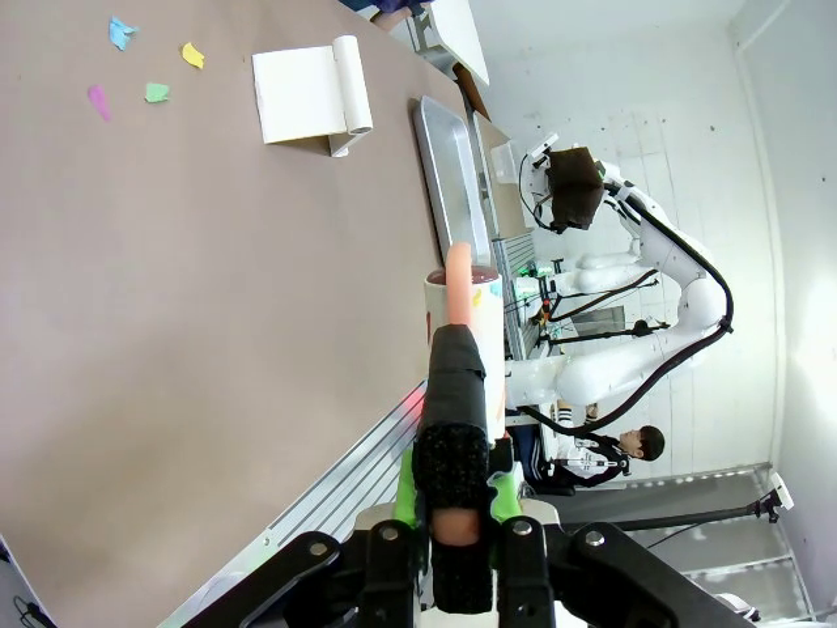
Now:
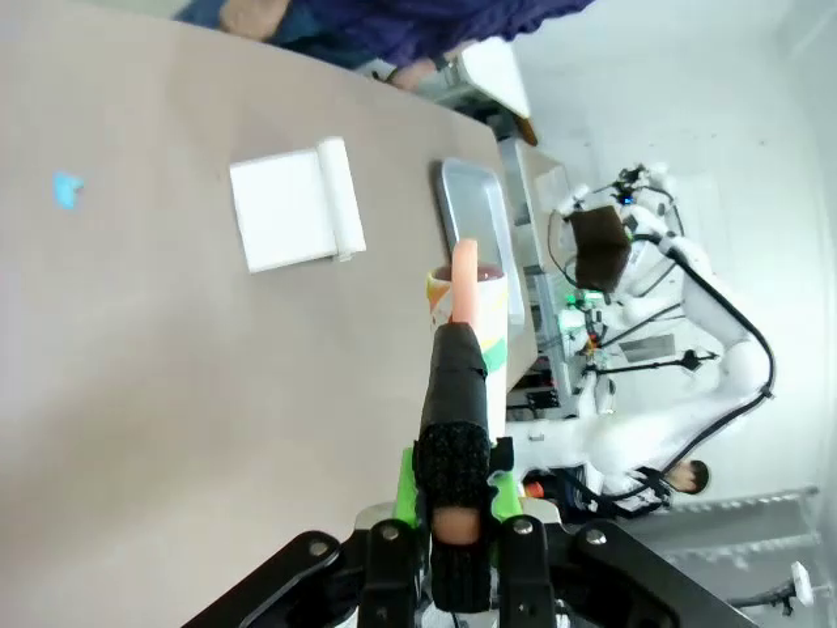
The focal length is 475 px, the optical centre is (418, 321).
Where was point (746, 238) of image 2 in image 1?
[695, 218]
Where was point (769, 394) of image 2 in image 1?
[729, 327]
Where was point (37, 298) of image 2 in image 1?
[81, 117]
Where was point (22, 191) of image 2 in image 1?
[81, 27]
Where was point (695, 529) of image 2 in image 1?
[650, 502]
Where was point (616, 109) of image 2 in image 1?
[569, 92]
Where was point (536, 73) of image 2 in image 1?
[491, 57]
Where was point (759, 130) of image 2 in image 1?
[709, 115]
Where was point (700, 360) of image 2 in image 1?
[651, 329]
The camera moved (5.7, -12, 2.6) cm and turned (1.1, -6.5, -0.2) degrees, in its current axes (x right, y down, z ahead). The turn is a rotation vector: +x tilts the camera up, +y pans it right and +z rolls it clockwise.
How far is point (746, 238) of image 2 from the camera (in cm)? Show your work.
Same point in image 1: (695, 218)
Lens distortion: too large to triangulate
Depth by eye ≈ 308.7 cm
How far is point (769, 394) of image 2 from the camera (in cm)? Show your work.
Same point in image 1: (729, 327)
Lens distortion: too large to triangulate
Depth by eye ≈ 78.6 cm
